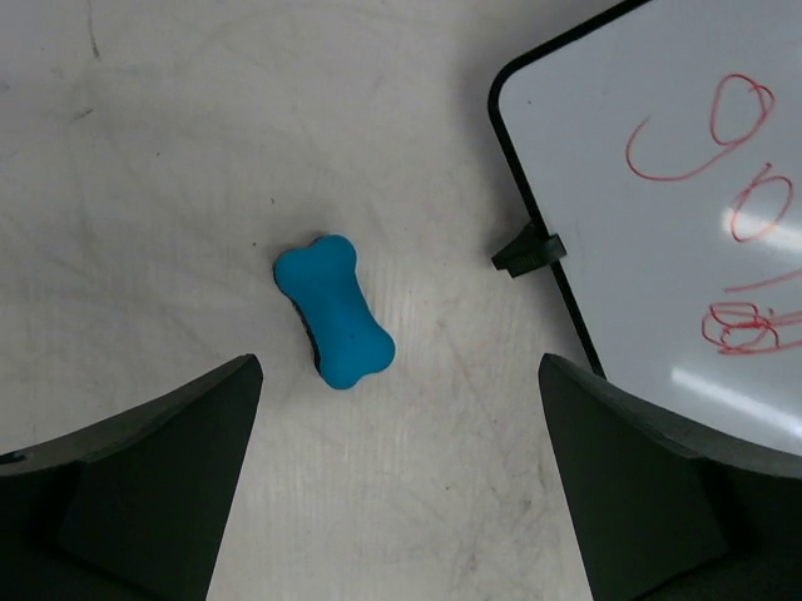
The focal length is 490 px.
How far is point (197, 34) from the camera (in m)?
0.222
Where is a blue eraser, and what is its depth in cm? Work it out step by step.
Position in the image: (316, 274)
Edge pixels: (306, 246), (367, 373)
Apparent size = √((367 − 306)² + (373 − 246)²) = 141 px
True size ≈ 6.8 cm
Distance from the camera = focal length × true size / apparent size = 490 × 6.8 / 141 = 23.6 cm
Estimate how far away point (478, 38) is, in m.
0.266
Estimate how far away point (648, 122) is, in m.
0.232
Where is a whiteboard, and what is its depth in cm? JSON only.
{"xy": [649, 125], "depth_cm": 23.2}
